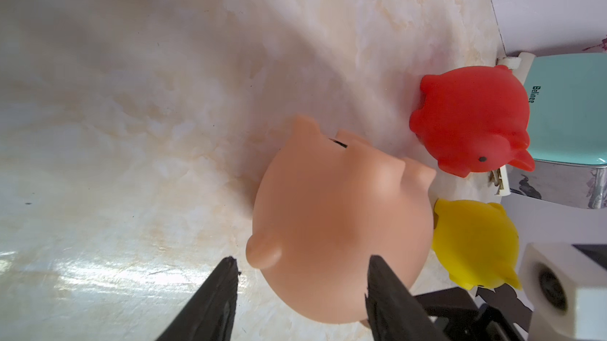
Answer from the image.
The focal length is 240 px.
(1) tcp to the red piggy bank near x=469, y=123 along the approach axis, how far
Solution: 0.164 metres
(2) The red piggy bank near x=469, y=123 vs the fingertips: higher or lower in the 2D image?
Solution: Higher
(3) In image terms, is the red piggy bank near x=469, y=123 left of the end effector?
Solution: No
